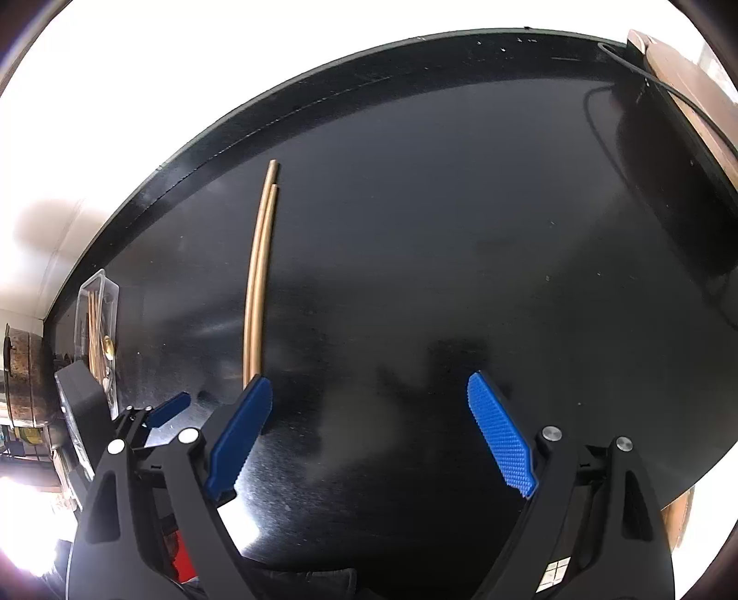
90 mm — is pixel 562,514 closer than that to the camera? yes
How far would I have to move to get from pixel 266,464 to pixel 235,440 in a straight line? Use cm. Around 17.4 cm, point to point.
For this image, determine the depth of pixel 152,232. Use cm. 33.0 cm or so.
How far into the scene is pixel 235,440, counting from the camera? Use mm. 75 mm or so.
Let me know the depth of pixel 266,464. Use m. Estimated at 0.212 m.
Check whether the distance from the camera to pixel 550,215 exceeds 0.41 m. no
